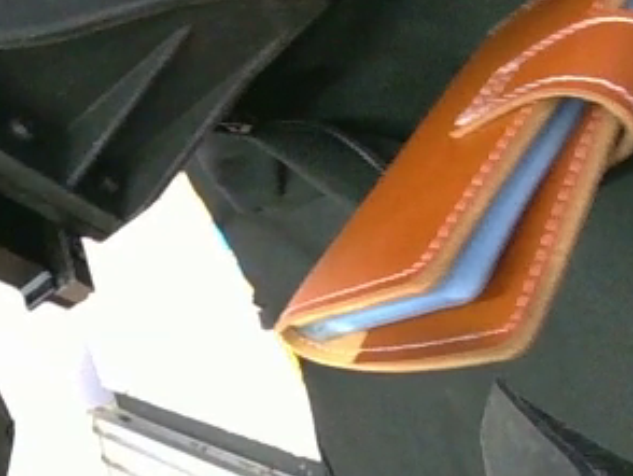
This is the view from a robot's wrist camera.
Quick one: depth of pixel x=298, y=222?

I'd estimate 11.2 in.

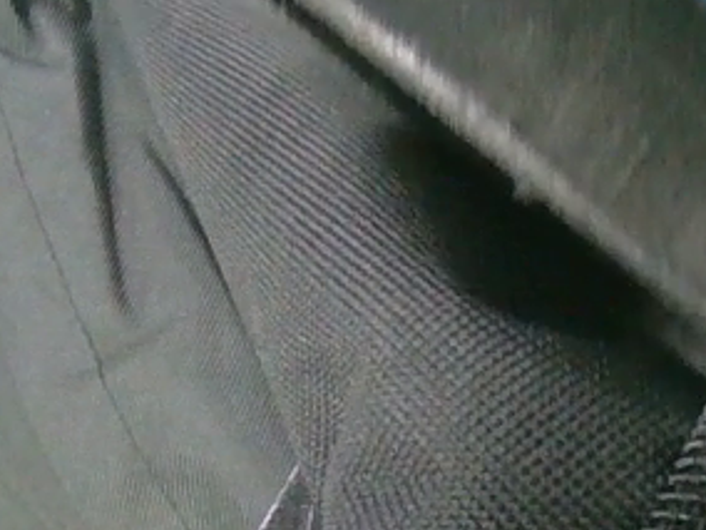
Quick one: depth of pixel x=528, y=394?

I'd estimate 3.7 in.

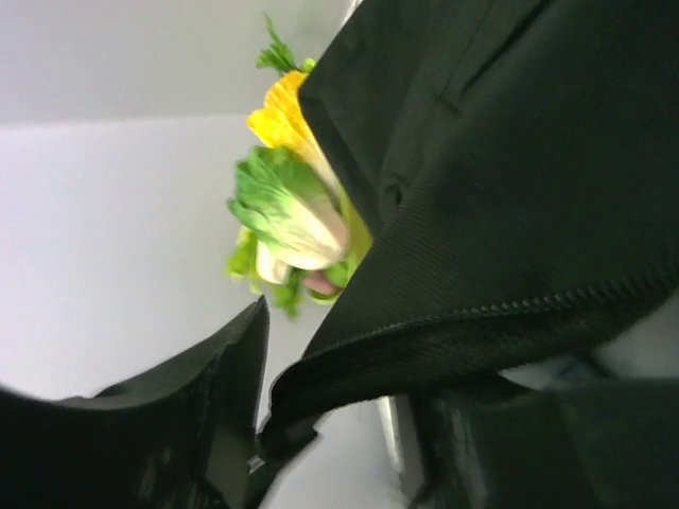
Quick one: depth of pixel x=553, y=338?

I'd estimate 3.1 in.

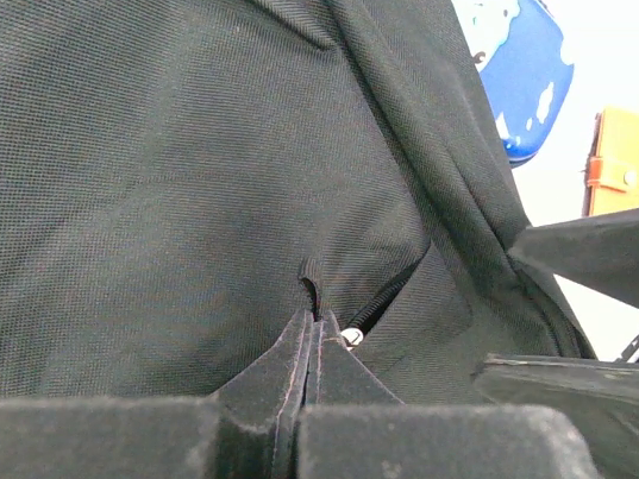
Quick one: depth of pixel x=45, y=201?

I'd estimate 5.7 in.

